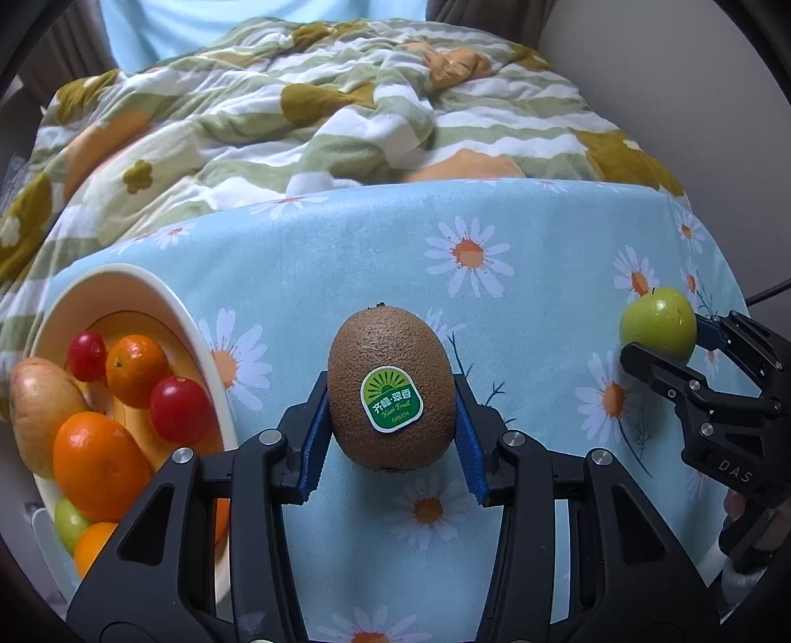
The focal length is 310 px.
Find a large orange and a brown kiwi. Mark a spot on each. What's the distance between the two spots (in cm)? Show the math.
Large orange: at (136, 365), depth: about 10.1 cm
Brown kiwi: at (383, 336), depth: about 10.5 cm
Gap across the image: about 11.7 cm
Depth gap = 10.5 - 10.1 = 0.4 cm
Distance = sqrt(gap across the image^2 + depth gap^2) = sqrt(11.7^2 + 0.4^2) = 11.7 cm
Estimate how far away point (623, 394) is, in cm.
14.9
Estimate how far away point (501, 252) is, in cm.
17.7
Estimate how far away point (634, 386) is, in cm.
15.1
